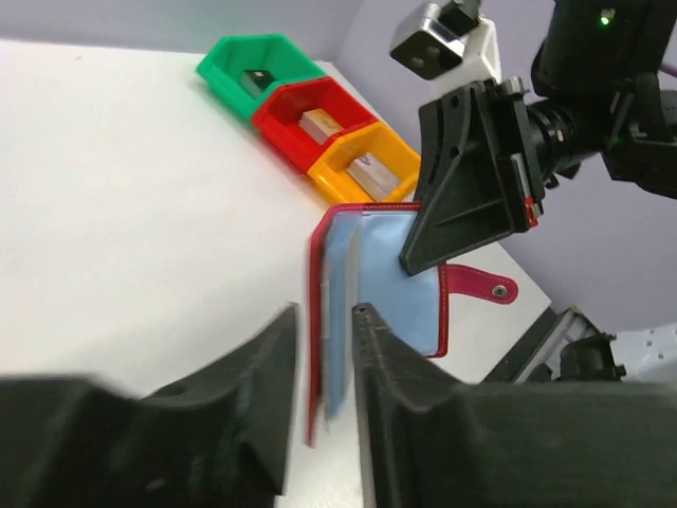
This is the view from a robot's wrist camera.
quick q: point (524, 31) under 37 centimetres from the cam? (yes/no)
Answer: No
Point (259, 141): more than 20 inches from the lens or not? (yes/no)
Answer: Yes
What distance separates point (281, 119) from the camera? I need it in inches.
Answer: 26
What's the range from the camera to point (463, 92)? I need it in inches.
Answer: 10
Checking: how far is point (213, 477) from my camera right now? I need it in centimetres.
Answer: 7
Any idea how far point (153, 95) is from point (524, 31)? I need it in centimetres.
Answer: 61
